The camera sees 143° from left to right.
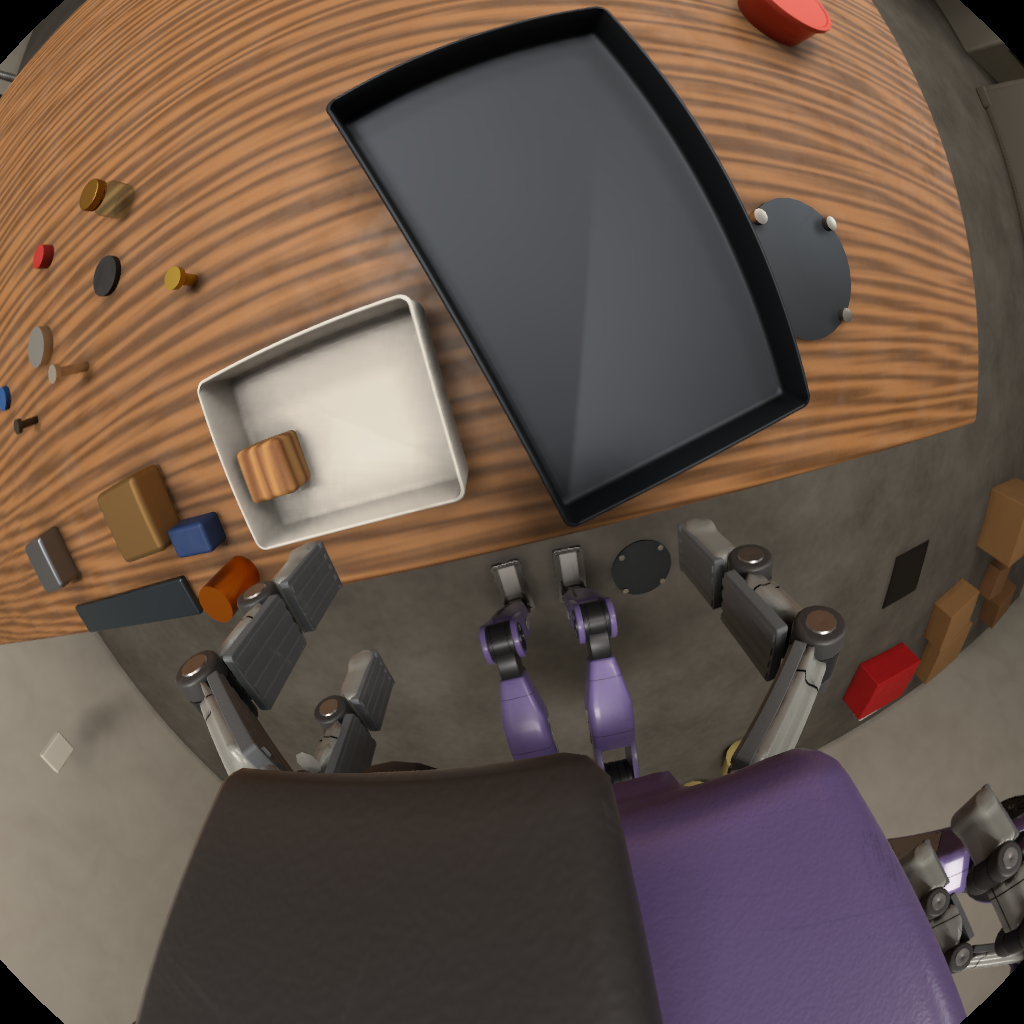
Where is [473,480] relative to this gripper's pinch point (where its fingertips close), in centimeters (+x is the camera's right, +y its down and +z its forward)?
(-3.5, -5.6, 21.1)

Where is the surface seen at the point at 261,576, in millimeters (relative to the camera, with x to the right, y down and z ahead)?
(-278, 72, 394)

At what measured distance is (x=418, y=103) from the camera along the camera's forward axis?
8.62 inches

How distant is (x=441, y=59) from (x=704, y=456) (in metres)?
0.413

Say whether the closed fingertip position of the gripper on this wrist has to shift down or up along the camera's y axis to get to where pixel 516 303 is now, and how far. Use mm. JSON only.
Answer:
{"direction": "up", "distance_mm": 195}

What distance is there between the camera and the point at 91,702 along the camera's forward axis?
124.6 cm

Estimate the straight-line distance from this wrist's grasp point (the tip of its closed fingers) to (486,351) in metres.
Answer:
0.228

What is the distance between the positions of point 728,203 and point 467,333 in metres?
0.253

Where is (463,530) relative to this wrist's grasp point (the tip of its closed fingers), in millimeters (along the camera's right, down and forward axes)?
(-46, -11, 229)

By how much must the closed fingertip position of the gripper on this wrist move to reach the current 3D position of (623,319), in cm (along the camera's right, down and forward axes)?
(9.2, -18.8, 15.6)

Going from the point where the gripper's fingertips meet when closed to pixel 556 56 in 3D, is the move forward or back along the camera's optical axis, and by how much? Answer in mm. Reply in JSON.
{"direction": "forward", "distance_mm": 48}

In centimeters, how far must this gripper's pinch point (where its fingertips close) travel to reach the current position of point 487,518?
22.8

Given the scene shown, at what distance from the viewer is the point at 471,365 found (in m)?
0.323

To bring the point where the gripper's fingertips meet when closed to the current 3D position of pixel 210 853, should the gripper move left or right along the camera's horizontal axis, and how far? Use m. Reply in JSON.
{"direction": "left", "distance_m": 0.022}

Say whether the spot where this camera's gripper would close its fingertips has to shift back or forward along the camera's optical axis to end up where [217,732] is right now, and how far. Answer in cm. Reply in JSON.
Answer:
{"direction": "back", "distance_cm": 8.9}

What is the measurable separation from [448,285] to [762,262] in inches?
10.40

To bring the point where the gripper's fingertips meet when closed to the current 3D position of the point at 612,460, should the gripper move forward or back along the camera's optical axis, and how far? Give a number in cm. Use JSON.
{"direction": "forward", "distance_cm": 20.4}

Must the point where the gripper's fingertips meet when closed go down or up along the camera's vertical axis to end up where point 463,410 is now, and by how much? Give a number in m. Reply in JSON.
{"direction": "up", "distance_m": 0.114}

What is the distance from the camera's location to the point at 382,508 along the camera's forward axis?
332 mm

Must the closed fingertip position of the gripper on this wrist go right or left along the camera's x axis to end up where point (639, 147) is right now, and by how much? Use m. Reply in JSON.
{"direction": "right", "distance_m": 0.109}
